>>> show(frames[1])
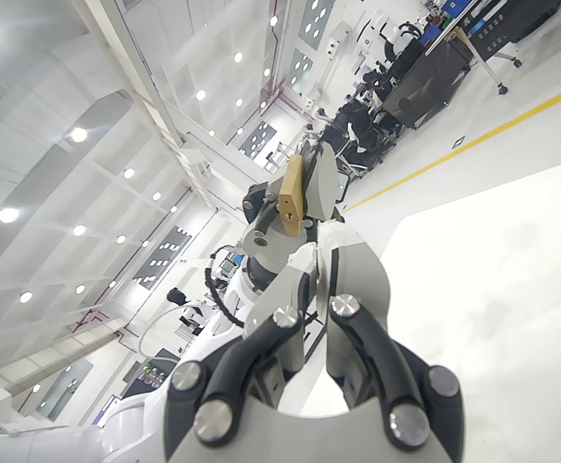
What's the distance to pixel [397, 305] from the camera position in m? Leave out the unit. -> 0.48
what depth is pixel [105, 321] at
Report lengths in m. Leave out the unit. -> 6.85
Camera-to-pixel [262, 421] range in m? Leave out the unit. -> 0.07
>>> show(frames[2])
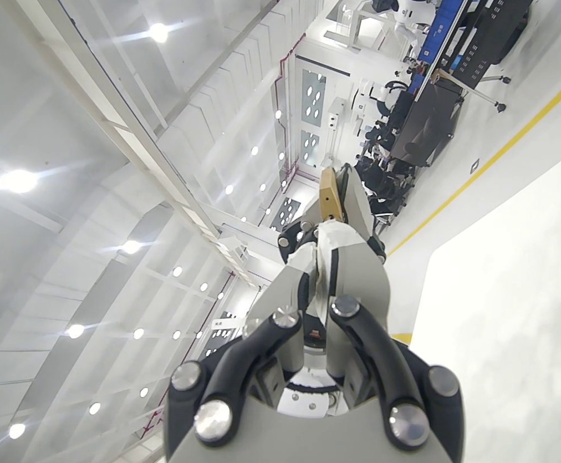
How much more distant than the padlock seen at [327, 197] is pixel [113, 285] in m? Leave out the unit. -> 4.11
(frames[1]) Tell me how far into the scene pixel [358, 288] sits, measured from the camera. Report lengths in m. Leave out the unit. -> 0.11
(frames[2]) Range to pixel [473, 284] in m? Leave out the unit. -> 0.43
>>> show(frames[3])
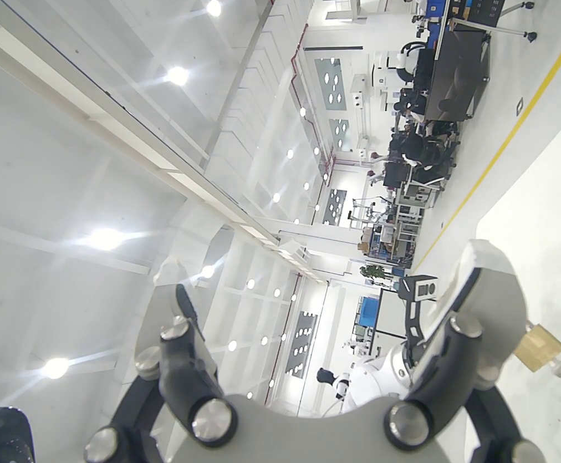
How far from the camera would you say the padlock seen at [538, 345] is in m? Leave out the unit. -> 0.26
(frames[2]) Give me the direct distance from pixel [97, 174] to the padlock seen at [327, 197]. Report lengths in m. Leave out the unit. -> 4.47
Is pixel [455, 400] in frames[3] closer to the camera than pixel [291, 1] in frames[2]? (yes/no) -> yes
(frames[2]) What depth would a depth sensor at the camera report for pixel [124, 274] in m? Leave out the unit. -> 4.44
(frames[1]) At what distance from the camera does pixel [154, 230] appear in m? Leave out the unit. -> 7.06
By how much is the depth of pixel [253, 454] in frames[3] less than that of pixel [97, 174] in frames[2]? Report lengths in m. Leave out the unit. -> 3.74
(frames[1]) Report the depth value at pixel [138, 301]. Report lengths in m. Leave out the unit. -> 7.00
